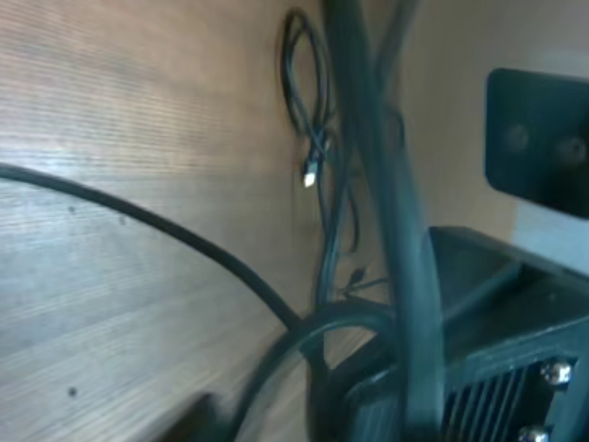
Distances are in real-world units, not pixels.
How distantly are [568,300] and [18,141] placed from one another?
22.3 cm

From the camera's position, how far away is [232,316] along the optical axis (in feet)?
1.36

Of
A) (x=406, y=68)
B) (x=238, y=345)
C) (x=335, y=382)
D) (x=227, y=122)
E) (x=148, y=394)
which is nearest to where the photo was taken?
(x=335, y=382)

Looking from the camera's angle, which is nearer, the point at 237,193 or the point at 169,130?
the point at 169,130

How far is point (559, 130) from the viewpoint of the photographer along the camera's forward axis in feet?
0.49

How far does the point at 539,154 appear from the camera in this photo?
15.6 centimetres

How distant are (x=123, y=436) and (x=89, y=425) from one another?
0.106ft

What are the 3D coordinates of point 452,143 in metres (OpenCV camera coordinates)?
(0.275, -0.134, 0.906)

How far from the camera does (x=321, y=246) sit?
0.59 m

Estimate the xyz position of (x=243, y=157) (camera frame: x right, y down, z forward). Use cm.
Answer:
(-4.0, -5.0, 41.9)

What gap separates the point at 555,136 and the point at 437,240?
0.05 metres

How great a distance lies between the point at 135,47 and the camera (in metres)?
0.30

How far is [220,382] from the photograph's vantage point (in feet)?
1.32

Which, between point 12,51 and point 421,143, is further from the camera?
point 421,143

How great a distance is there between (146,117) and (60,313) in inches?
4.75

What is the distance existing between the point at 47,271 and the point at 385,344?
0.603 feet

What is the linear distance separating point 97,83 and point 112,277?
0.10 meters

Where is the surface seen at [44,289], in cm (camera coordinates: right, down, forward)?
(-11.7, 3.2, 24.8)

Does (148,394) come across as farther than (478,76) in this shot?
No

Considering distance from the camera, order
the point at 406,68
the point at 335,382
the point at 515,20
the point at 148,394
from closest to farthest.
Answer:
the point at 335,382 < the point at 148,394 < the point at 515,20 < the point at 406,68

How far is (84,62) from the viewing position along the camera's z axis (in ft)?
0.87

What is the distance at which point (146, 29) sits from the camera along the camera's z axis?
1.005 feet

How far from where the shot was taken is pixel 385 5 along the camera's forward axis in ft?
2.65
